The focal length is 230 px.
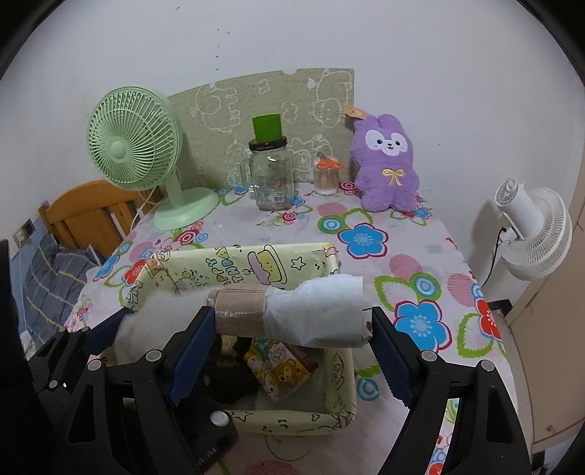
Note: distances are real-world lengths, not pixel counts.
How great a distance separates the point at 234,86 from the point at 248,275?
0.44 m

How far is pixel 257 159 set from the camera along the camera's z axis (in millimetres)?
378

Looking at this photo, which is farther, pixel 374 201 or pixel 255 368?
pixel 374 201

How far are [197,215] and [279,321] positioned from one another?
41.3 centimetres

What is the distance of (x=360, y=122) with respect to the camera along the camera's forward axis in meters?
0.40

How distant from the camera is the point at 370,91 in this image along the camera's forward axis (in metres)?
0.38

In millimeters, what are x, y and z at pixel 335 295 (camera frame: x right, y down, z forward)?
(22, 22, 110)

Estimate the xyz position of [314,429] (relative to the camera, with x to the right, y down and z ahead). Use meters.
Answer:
(0.012, 0.095, 0.091)

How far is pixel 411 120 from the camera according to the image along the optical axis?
0.41 metres

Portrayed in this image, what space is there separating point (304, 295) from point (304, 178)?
0.47 metres

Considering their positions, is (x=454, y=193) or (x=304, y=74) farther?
(x=454, y=193)

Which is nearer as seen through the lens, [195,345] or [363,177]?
[195,345]

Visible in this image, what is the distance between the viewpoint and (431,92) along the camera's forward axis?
0.35 m

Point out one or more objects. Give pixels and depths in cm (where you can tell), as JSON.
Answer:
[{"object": "white fan", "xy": [533, 226]}, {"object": "table", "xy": [420, 255], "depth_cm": 31.1}, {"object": "packet", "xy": [279, 365], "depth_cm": 16.2}, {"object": "box", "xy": [256, 263], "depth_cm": 21.3}, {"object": "roll", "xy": [292, 310], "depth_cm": 11.0}]

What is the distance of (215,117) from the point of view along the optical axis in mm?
450

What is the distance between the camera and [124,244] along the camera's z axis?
0.42 meters

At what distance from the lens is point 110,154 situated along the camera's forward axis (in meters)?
0.27

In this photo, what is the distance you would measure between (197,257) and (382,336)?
183 mm
